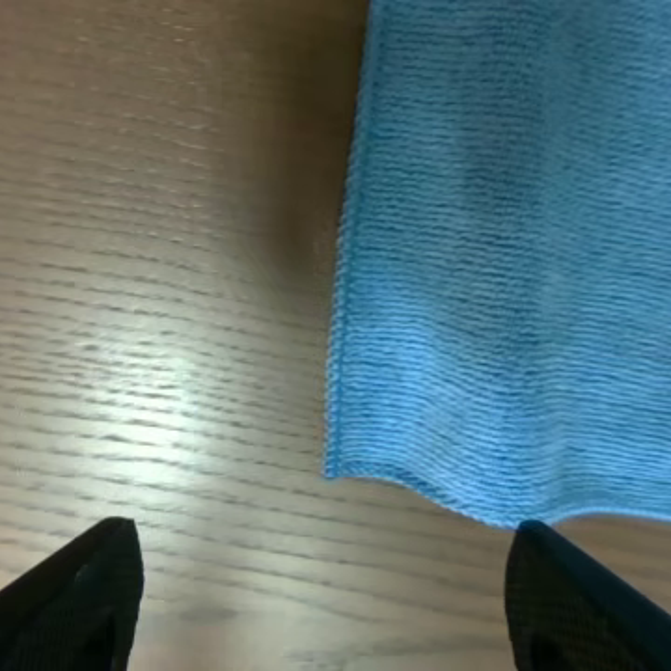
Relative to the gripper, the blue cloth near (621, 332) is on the right.
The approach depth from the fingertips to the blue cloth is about 8.0 cm.
